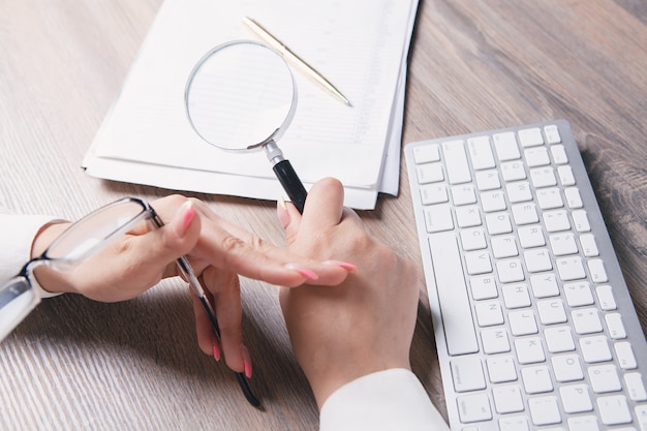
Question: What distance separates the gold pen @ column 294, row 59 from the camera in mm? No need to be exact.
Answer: Roughly 699 mm from the viewpoint.

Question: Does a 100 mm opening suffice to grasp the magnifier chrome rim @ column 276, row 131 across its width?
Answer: Yes.

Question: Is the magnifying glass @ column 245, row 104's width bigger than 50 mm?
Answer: Yes.

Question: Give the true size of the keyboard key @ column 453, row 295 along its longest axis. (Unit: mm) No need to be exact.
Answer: It's 77 mm long.

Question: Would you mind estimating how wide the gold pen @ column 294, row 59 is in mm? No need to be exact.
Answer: 7 mm wide.

